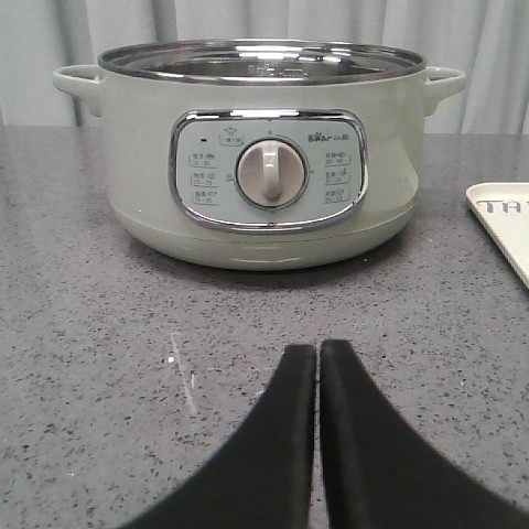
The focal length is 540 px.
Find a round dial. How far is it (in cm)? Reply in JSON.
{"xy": [271, 168], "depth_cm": 30.9}
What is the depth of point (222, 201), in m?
0.326
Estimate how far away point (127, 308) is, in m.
0.342
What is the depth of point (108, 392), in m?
0.273
